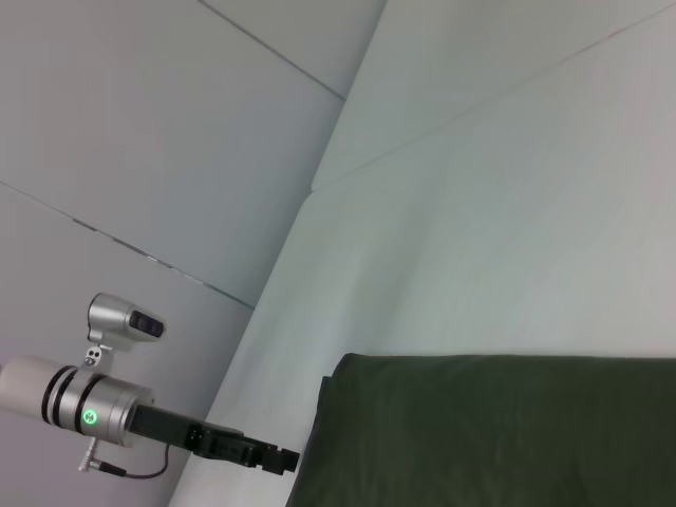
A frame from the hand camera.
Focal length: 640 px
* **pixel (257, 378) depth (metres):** 0.860
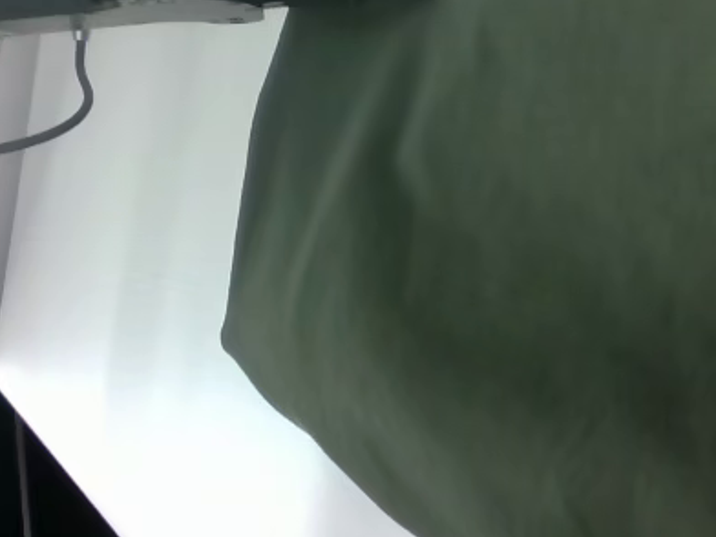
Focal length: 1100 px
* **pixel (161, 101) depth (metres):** 0.601
